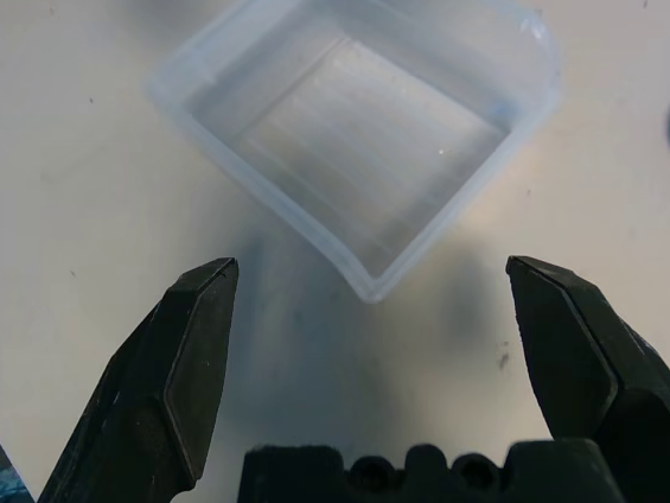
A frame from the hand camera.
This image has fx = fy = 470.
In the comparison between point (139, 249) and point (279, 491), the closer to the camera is point (279, 491).
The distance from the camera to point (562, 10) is 8.0 in.
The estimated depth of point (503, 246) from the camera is 6.6 in.
